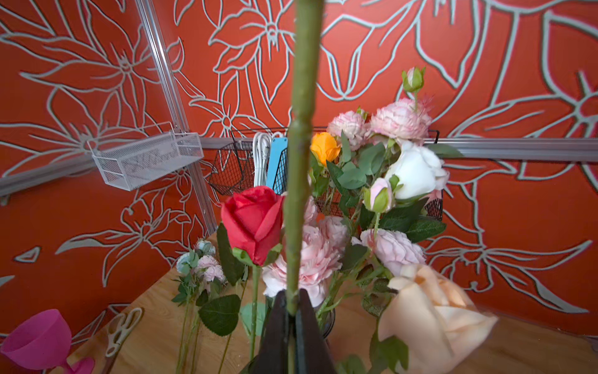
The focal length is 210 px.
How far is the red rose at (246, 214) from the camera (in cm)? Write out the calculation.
Real span ~ 4.7 cm
Edge pixels: (227, 200), (279, 238)
Span in the image = sqrt((279 - 227)**2 + (238 - 200)**2) = 64 px
Distance from the camera = focal length * real span / span in the image = 210 * 4.7 / 64 = 15.4 cm
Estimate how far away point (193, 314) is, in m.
0.608
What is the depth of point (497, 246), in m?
0.487
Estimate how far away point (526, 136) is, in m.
0.384
